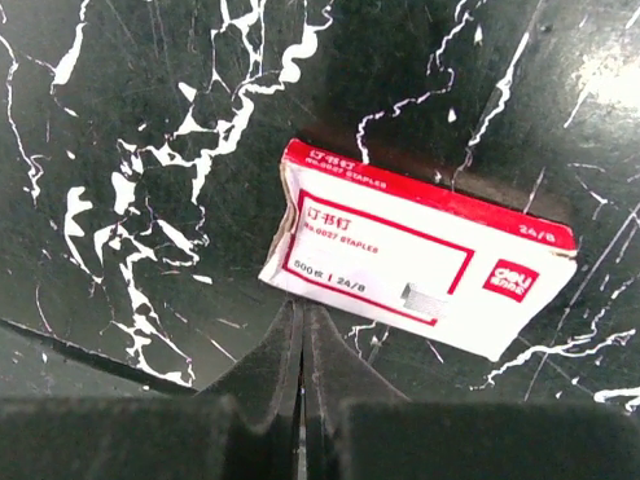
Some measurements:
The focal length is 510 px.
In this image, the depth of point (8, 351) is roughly 23 cm.
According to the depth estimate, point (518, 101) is 10 cm from the camera.
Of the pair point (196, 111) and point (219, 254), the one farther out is point (219, 254).
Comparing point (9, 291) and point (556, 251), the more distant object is point (9, 291).
